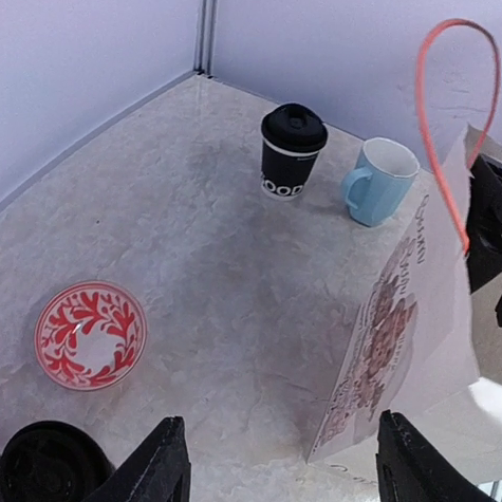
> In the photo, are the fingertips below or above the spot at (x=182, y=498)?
The fingertips appear above the spot at (x=182, y=498) in the photo.
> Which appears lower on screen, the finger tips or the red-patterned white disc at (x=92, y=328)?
The finger tips are lower in the camera image.
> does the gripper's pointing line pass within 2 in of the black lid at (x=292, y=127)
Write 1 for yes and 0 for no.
1
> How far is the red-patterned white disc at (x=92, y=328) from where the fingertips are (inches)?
From the end effector fingertips to the red-patterned white disc at (x=92, y=328) it is 13.0 in.
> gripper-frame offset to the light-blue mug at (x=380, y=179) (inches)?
Measured from the fingertips in the gripper's frame, the light-blue mug at (x=380, y=179) lies 5.2 in to the right, 1.3 in down and 15.2 in forward.
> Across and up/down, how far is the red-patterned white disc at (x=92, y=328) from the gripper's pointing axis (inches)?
Aligning the claw with the red-patterned white disc at (x=92, y=328) in the gripper's own frame takes 7.7 in to the left and 5.7 in down.
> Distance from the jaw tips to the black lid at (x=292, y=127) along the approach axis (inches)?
For the fingertips to be even with the black lid at (x=292, y=127), the arm must advance 16.6 in.
